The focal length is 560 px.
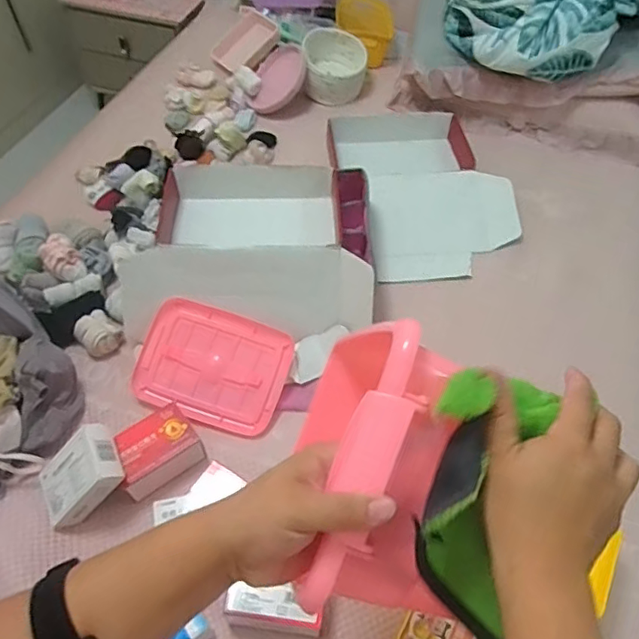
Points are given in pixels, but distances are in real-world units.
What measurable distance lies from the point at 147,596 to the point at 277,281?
0.770 metres

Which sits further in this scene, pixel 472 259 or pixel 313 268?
pixel 472 259

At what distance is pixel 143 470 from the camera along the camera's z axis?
87.8 centimetres

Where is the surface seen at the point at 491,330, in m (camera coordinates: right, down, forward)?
(0.365, 0.024, 1.181)

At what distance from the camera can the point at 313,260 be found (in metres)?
1.033

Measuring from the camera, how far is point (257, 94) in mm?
1667

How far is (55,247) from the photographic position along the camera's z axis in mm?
1135

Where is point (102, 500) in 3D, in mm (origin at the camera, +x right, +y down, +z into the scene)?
(-336, 281, 861)

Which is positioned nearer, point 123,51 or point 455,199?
point 455,199

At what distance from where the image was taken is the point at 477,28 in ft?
4.696

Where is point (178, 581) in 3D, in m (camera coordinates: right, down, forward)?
(-0.080, 0.149, 0.316)

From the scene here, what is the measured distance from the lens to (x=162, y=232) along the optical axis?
109.6 centimetres

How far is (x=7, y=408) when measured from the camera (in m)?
0.923

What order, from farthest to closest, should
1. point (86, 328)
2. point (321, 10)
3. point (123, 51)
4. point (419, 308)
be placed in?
point (123, 51) → point (321, 10) → point (419, 308) → point (86, 328)

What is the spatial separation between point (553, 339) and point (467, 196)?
15.82 inches

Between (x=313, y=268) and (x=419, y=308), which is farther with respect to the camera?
(x=419, y=308)

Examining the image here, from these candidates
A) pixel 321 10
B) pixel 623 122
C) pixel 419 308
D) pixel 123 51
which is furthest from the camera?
pixel 123 51

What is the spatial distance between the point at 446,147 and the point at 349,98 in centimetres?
38.0

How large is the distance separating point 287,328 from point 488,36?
96.4cm

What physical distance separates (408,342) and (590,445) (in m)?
0.127

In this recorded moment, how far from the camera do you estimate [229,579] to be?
333 mm

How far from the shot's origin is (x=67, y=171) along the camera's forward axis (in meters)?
1.549

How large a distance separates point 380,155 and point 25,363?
3.184ft
